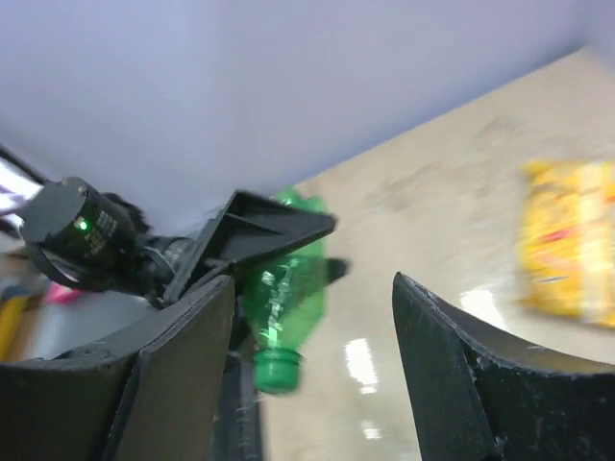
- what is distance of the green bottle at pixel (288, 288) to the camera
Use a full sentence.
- The estimated depth of the green bottle at pixel (288, 288) from the camera is 27.5 centimetres.
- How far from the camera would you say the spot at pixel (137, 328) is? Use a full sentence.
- Measured from the camera, the spot at pixel (137, 328) is 9.2 centimetres away.
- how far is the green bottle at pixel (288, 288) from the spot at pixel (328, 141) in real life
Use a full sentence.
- distance from the spot at pixel (328, 141) to the green bottle at pixel (288, 288) is roughly 56.4 centimetres
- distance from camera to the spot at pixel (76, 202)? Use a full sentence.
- The distance from the camera to the spot at pixel (76, 202) is 26.3 centimetres.
